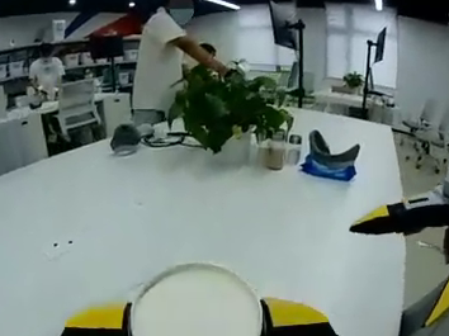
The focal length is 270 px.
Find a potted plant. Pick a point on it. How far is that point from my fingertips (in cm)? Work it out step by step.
Where the fingertips would meet: pixel (187, 279), depth ~ 12.4 cm
Potted plant: pixel (232, 108), depth ~ 74.2 cm
Ahead = object depth - fingertip depth = 74.2 - 12.4 = 61.8 cm
Right of the fingertips ~ 11.8 cm
Down from the fingertips ~ -24.3 cm
Distance = sqrt(ahead**2 + right**2 + down**2) = sqrt(61.8**2 + 11.8**2 + (-24.3)**2) = 67.4 cm
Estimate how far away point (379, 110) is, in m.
2.519
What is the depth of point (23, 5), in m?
3.584
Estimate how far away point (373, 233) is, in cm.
24.5
